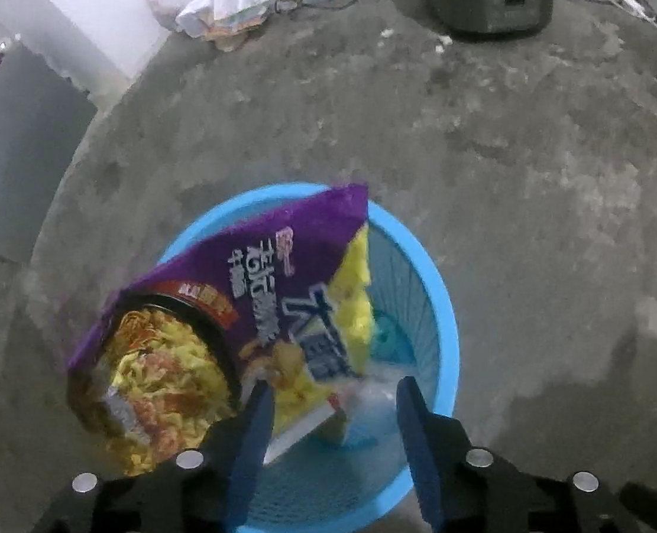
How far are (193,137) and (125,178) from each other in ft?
0.705

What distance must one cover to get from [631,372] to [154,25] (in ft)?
5.133

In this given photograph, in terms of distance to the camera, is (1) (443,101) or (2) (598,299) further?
(1) (443,101)

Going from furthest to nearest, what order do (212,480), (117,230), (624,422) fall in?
(117,230) → (624,422) → (212,480)

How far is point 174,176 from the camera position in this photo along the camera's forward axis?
71.7 cm

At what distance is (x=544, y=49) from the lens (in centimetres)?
56.9

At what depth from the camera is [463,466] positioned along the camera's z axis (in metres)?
0.072

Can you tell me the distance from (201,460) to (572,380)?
0.477m

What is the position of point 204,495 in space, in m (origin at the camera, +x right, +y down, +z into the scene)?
(-0.029, 0.052, 0.068)

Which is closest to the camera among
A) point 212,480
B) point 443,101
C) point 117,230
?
point 212,480

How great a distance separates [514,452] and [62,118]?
139.5 centimetres

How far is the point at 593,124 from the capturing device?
1.589ft

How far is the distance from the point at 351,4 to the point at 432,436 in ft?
3.354

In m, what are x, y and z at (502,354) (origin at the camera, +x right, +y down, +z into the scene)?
(0.225, 0.110, 0.425)

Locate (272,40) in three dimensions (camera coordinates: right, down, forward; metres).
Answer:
(-0.145, -0.591, 0.812)

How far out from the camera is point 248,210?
338mm

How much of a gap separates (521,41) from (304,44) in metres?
0.495

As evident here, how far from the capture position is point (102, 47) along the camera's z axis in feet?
2.787

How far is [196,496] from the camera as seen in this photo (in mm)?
67

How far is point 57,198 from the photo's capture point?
89.9cm

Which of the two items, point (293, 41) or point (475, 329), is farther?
point (293, 41)

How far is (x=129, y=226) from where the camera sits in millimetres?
714

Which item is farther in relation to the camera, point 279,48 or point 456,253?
point 279,48
